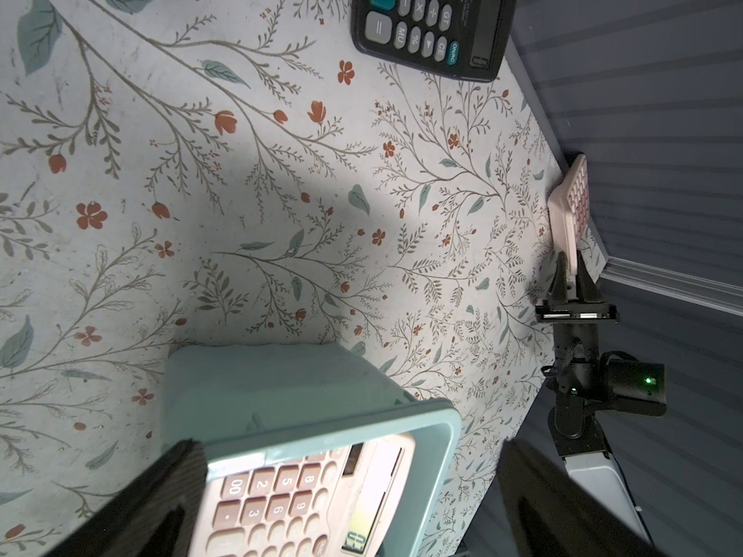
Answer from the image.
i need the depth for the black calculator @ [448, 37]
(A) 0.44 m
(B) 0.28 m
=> B
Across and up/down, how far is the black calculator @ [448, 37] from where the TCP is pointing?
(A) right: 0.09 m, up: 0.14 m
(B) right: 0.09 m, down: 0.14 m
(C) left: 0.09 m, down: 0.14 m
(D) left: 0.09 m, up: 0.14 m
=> A
